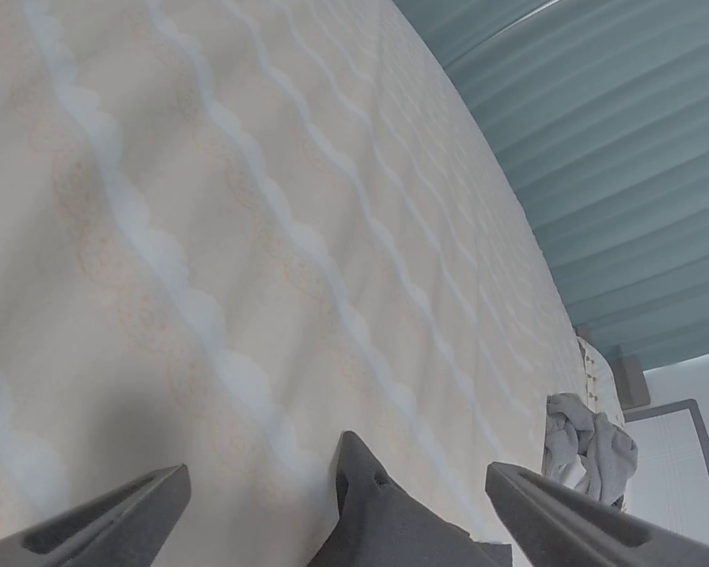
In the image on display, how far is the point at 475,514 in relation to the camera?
20.7 cm

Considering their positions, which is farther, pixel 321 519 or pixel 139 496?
pixel 321 519

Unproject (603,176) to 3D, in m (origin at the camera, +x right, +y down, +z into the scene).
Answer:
(1.021, -0.456, 1.127)

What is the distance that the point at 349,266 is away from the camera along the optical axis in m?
0.193

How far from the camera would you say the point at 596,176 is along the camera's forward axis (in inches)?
44.90

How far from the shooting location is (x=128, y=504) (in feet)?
0.175

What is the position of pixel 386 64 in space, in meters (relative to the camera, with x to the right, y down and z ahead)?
(0.051, -0.330, 0.440)

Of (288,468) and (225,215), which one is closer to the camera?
(288,468)

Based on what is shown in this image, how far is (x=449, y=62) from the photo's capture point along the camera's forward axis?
1.224m

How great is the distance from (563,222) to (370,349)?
145.8cm

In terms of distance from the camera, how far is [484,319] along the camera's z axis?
0.340 meters

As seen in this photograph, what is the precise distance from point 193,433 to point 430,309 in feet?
0.639

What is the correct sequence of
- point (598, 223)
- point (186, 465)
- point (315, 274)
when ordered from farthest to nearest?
point (598, 223), point (315, 274), point (186, 465)

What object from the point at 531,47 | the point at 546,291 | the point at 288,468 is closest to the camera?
the point at 288,468

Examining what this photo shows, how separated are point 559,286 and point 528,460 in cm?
134.3

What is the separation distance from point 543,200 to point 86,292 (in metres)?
1.550

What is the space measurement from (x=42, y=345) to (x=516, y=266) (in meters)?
0.642

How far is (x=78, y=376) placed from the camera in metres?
0.076

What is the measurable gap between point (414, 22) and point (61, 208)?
1.618m

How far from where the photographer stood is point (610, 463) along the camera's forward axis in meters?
0.373

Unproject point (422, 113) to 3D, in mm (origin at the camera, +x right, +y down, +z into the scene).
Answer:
(105, -262, 468)

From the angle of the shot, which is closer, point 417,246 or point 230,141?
point 230,141

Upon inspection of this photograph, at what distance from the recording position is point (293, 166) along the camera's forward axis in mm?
188
